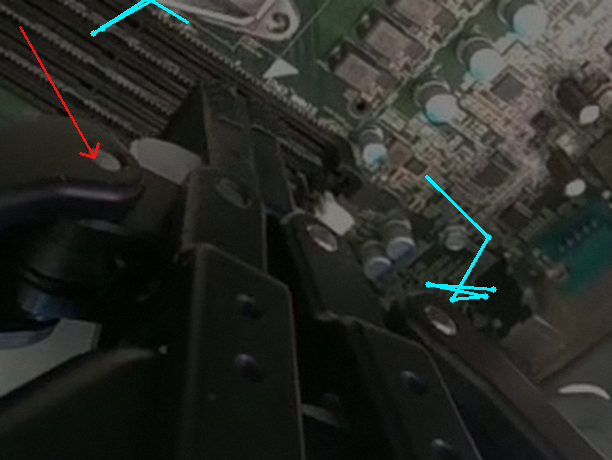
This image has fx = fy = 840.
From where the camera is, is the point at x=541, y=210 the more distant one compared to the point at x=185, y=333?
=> yes
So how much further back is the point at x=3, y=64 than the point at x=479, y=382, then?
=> 84 mm
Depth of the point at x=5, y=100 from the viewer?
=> 205 mm
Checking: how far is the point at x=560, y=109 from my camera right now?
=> 227 mm
